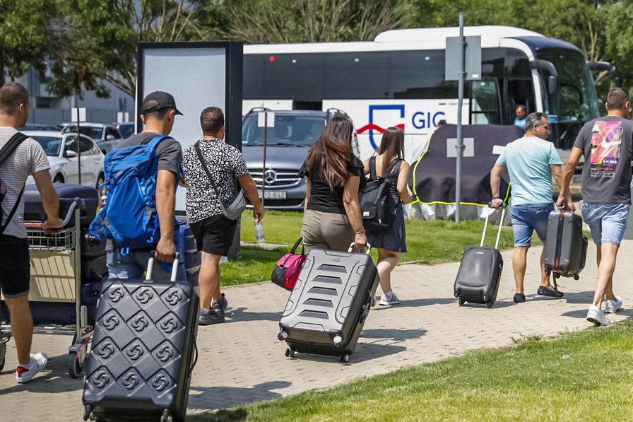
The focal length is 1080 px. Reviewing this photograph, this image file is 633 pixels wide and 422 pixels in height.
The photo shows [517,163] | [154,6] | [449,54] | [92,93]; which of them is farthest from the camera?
[92,93]

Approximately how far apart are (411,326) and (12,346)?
127 inches

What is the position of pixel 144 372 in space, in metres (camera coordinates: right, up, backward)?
(-0.87, -0.82, -5.51)

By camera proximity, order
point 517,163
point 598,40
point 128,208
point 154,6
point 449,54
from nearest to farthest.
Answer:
point 128,208 < point 517,163 < point 449,54 < point 154,6 < point 598,40

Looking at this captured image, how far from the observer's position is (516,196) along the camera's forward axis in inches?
401

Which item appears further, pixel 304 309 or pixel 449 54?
pixel 449 54

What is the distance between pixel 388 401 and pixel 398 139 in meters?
4.19

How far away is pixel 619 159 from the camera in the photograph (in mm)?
8932

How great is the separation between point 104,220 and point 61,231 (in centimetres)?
30

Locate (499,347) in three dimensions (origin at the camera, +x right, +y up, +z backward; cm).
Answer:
(138, -103, -812)

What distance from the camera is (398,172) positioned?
31.9 ft

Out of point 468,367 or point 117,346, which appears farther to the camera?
point 468,367

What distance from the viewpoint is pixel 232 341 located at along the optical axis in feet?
27.4

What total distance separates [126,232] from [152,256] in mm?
223

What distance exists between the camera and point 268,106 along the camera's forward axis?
28814mm

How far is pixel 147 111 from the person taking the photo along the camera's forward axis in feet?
22.4

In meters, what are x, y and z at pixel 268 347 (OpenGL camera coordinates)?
(-0.36, -1.03, -8.15)

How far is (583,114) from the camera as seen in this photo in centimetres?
2564

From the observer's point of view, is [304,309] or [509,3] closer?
[304,309]

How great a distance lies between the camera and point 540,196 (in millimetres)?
10051

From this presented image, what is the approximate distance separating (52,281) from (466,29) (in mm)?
19144

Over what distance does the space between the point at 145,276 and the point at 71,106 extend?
6271cm

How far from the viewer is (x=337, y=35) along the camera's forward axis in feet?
154
